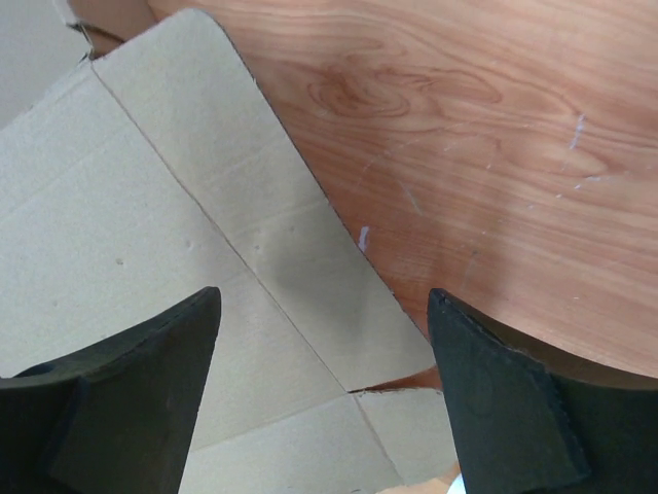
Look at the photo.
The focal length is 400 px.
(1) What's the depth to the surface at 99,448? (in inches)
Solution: 2.8 in
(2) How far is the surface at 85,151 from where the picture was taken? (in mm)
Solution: 152 mm
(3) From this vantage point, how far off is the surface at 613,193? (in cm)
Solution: 16.4 cm
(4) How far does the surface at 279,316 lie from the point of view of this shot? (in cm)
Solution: 18.2 cm
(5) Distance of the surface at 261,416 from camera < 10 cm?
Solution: no
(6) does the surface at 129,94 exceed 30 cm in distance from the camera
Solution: no
